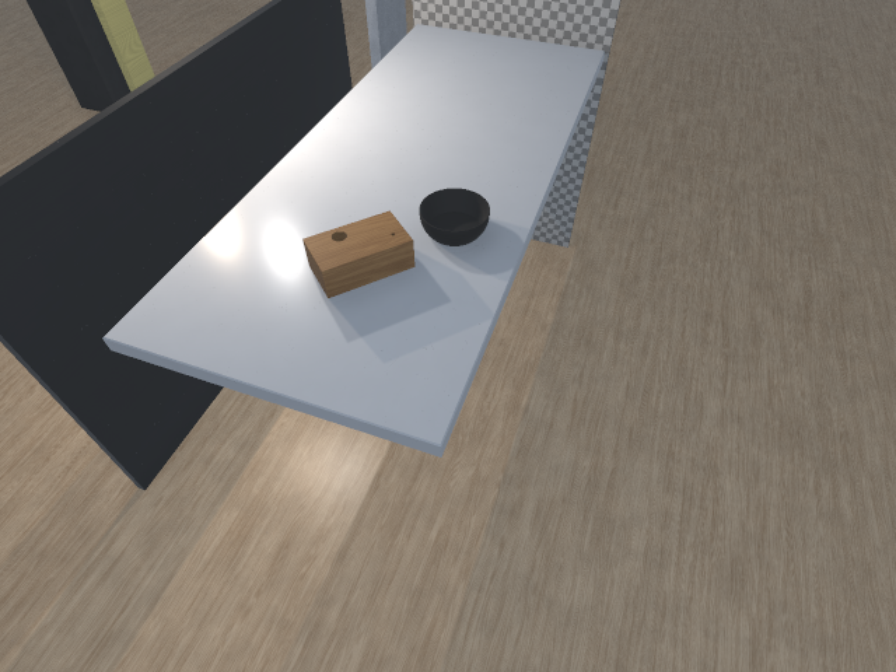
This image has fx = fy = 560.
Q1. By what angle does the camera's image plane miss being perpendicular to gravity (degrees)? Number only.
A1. 41

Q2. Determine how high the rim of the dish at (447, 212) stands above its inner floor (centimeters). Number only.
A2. 4

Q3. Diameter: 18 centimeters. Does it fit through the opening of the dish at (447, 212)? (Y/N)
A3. N.

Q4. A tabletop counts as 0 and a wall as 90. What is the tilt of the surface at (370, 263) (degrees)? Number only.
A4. 89

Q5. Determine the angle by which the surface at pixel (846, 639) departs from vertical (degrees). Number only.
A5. 90

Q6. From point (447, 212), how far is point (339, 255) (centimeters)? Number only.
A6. 24

